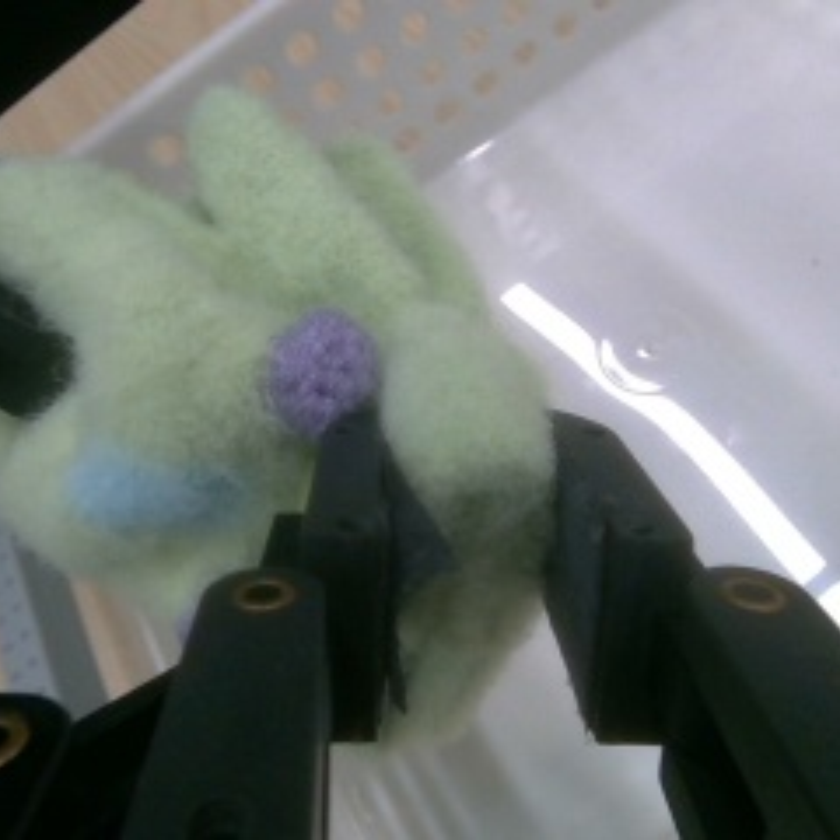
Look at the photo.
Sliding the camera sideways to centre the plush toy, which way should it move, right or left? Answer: left
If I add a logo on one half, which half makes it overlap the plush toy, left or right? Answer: left
